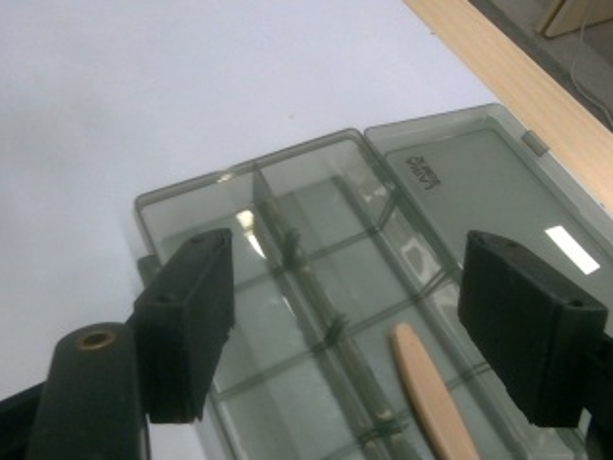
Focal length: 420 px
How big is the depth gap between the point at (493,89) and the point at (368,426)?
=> Relative to the point at (368,426), the point at (493,89) is further back by 0.167 metres.
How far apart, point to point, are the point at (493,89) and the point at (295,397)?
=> A string stretched from the point at (493,89) to the point at (295,397) would measure 0.314 metres.
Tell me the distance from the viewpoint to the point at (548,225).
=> The distance between the lens and the point at (548,225) is 0.271 metres.
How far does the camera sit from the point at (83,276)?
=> The camera is separated from the point at (83,276) by 0.224 metres.
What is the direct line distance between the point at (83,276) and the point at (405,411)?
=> The distance of the point at (83,276) from the point at (405,411) is about 0.182 metres.
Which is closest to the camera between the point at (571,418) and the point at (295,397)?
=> Comparing how far the point at (571,418) and the point at (295,397) are from the camera, the nearer is the point at (571,418).
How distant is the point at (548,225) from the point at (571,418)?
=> Measured in 3D, the distance from the point at (571,418) to the point at (548,225) is 0.232 metres.
